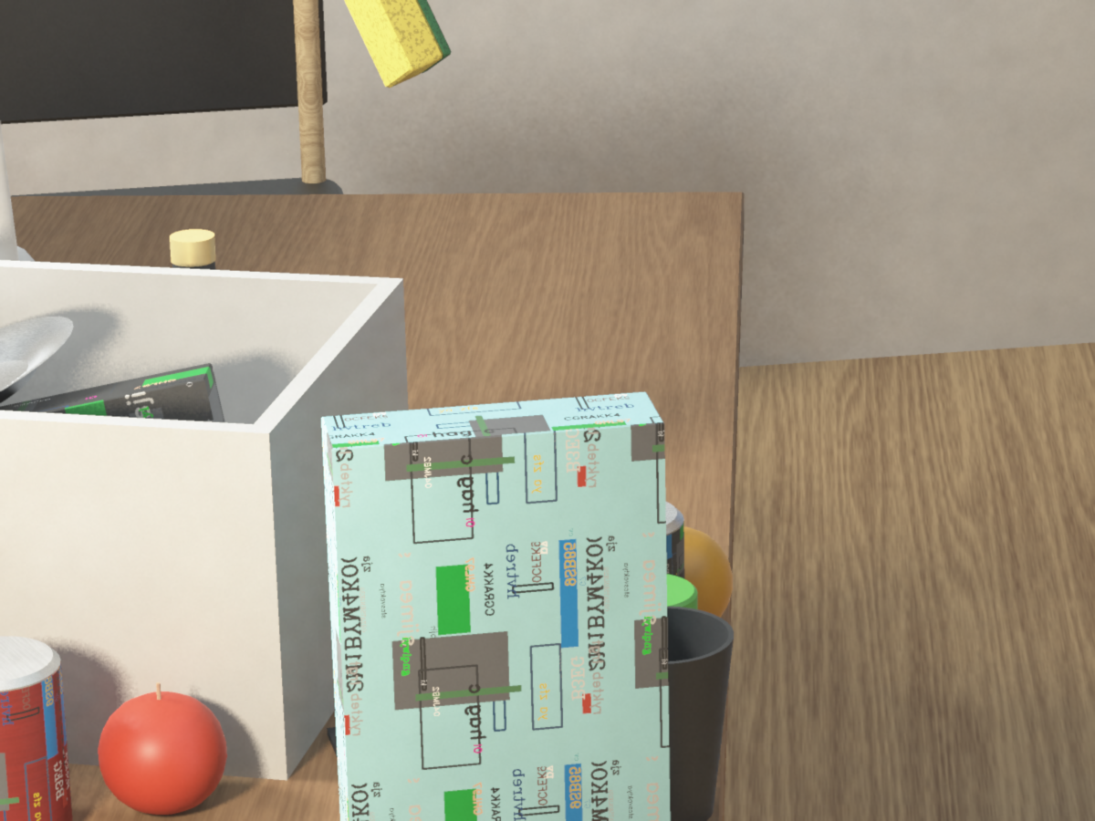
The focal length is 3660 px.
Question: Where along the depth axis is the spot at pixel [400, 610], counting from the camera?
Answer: 1.96 m

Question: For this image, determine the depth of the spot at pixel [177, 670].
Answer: 2.17 m

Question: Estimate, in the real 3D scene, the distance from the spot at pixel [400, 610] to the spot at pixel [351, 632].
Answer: 0.03 m

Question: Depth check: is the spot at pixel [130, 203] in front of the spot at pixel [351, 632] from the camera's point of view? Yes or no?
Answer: No

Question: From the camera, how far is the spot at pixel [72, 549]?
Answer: 2.16 m

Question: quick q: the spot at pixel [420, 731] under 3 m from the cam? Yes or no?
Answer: Yes

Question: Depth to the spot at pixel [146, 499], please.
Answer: 2.14 m

